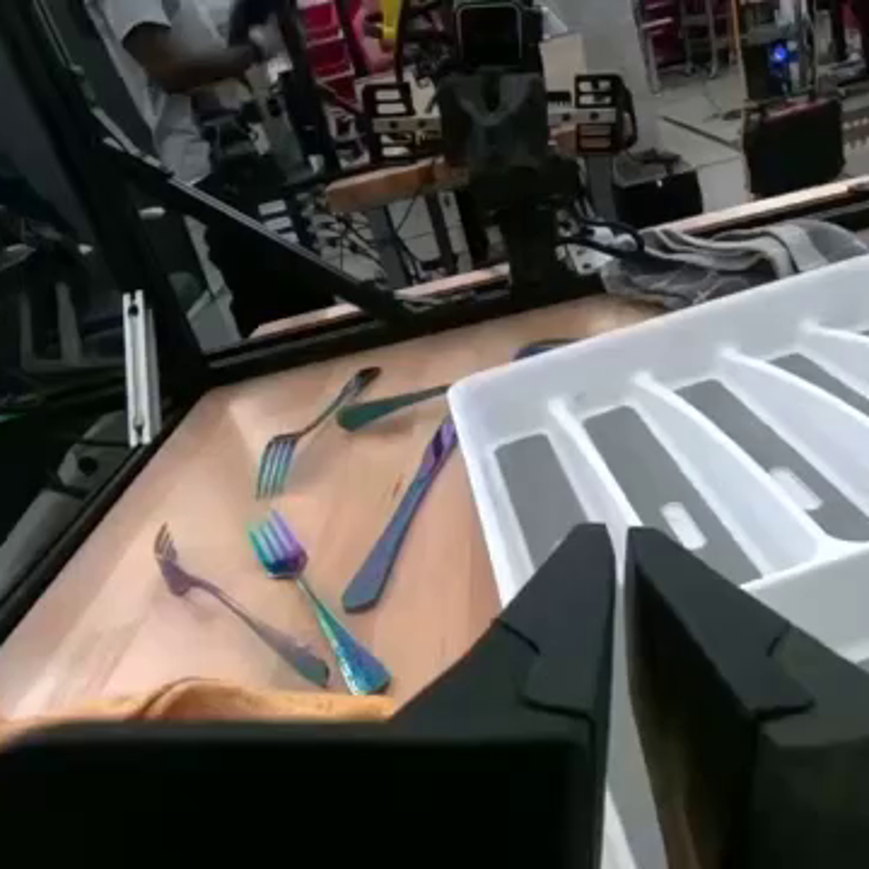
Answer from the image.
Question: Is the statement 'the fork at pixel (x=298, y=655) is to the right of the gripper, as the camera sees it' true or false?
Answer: false

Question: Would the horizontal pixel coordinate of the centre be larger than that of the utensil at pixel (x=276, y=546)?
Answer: yes

